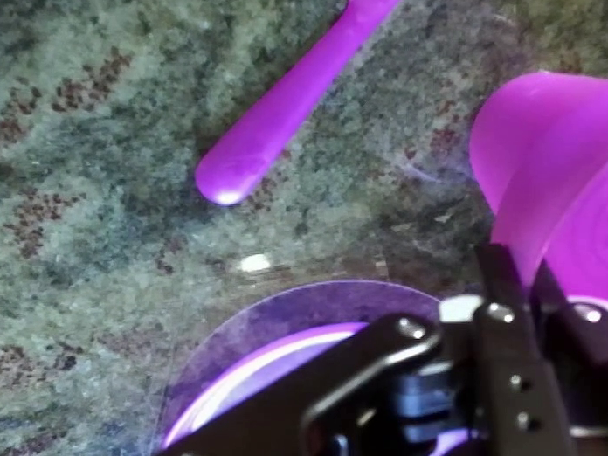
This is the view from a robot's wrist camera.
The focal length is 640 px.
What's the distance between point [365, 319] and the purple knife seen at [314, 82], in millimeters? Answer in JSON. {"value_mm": 113}
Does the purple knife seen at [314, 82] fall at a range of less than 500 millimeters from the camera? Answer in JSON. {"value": true}
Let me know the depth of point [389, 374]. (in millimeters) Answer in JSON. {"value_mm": 108}
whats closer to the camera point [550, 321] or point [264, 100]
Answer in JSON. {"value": "point [550, 321]"}
